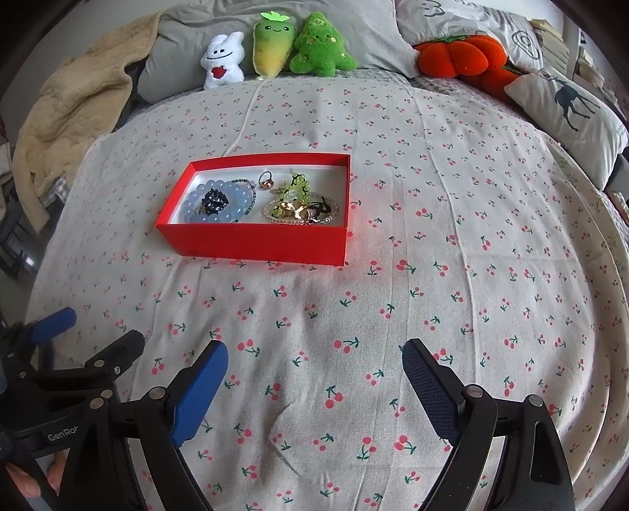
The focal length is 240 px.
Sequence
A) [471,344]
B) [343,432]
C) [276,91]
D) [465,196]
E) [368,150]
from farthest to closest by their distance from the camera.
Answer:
[276,91]
[368,150]
[465,196]
[471,344]
[343,432]

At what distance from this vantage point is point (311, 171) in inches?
8.69

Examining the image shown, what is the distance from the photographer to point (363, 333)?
0.18 m

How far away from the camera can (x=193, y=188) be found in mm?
227

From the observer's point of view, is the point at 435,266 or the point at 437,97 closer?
the point at 435,266

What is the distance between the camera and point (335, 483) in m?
0.12

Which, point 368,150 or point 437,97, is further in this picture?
point 437,97

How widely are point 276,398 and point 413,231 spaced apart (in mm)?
199

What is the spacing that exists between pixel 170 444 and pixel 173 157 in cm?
41.8

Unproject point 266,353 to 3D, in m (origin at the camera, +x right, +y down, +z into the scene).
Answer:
(-0.038, 0.061, 0.181)

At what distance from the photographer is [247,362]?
0.18m

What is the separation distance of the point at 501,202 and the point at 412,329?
0.23m

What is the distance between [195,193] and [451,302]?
0.27 m

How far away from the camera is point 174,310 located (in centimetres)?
20.2

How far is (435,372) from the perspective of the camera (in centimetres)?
7.8

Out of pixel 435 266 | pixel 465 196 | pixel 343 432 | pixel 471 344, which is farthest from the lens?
pixel 465 196

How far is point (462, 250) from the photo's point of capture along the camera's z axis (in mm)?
212

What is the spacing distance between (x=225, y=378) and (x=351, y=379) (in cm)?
9.8

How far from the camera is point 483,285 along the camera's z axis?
0.19 m

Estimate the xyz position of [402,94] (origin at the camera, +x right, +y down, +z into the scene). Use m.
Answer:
(0.163, -0.341, 0.337)

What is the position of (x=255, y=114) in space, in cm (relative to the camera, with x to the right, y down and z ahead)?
(-10.2, -27.7, 33.8)

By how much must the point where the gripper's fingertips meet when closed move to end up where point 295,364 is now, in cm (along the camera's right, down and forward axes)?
(-1.6, 3.0, 4.6)

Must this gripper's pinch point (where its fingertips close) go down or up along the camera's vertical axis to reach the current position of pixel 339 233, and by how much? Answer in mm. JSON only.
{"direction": "up", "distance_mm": 68}

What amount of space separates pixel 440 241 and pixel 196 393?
9.33 inches

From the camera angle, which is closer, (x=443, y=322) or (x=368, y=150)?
(x=443, y=322)

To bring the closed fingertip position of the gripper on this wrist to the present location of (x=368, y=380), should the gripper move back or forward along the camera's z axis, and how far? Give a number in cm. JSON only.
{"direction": "forward", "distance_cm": 3.6}

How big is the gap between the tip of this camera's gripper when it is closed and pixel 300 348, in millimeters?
57
